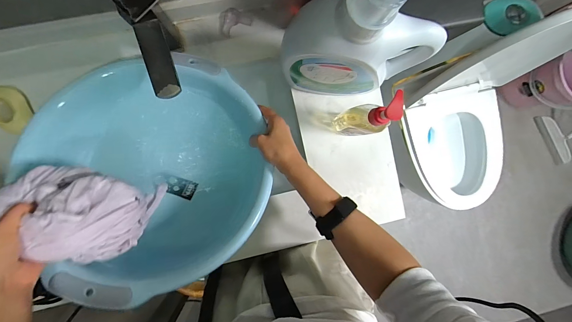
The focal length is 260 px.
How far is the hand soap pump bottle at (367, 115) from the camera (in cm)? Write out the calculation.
Edge pixels: (331, 128), (403, 100)
Actual size ≈ 12.9 cm
Apparent size = √((403 − 331)² + (128 − 100)²) = 77 px
Depth = focal length × actual size / apparent size = 260 × 12.9 / 77 = 43.6 cm
